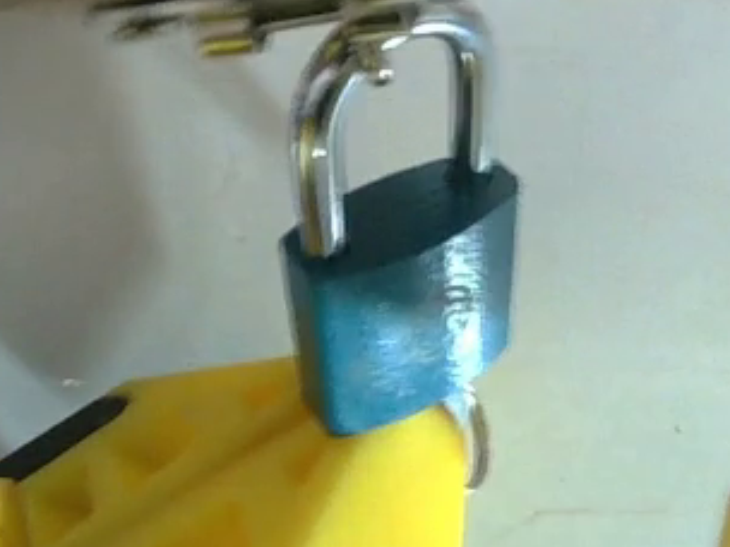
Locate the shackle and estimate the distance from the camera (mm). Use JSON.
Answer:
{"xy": [320, 135], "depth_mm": 86}

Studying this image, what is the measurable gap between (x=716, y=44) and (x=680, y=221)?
0.080ft

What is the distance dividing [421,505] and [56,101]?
0.288 feet

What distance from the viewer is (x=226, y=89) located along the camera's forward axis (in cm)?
14.0

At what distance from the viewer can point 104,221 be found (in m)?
0.15

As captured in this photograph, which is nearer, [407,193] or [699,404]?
[407,193]

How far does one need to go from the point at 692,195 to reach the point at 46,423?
0.386 ft

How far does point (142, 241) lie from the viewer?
0.15m

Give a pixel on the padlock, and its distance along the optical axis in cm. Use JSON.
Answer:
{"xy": [399, 303], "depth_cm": 9.3}

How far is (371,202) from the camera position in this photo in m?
0.10

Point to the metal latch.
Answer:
[284,3]

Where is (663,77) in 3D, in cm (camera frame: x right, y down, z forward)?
(4.0, -2.6, 12.3)

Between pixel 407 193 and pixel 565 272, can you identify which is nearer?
pixel 407 193

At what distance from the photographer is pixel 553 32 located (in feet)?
0.41

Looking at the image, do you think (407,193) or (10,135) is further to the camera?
(10,135)

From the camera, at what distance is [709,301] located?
0.13m

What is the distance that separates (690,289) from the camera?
132mm

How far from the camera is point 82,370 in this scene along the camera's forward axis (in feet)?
0.55

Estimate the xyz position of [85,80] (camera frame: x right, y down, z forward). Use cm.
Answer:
(-4.4, -3.0, 14.6)
